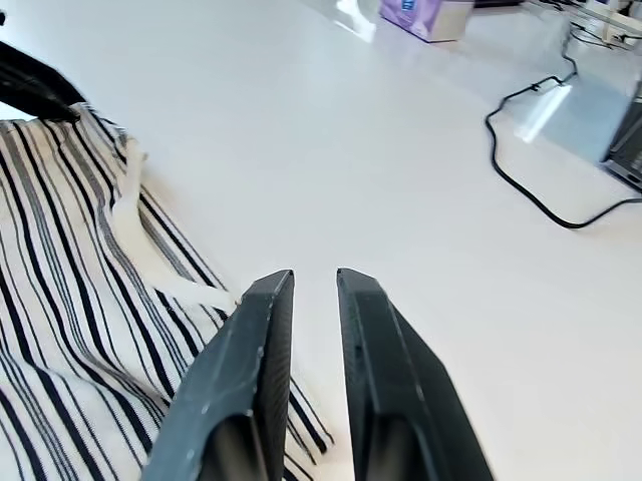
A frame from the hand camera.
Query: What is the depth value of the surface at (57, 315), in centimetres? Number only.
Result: 16.4
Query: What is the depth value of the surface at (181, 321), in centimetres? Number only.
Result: 17.5
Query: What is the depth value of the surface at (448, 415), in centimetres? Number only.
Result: 5.3
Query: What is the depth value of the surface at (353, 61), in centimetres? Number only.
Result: 43.0
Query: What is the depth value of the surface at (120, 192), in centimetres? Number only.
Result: 21.9
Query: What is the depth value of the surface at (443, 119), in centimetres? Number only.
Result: 37.6
